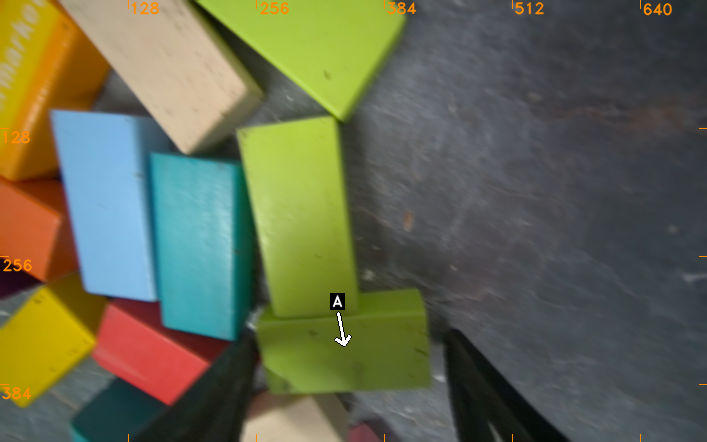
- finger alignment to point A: 2 millimeters left, 12 millimeters up
